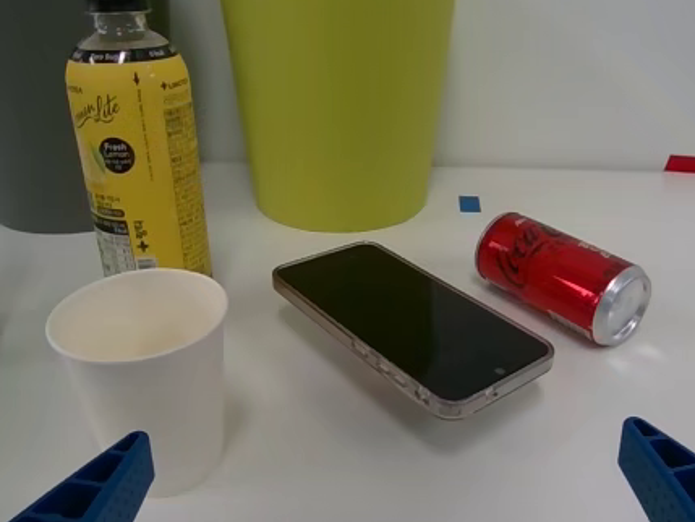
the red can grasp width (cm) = 5
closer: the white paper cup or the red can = white paper cup
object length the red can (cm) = 11
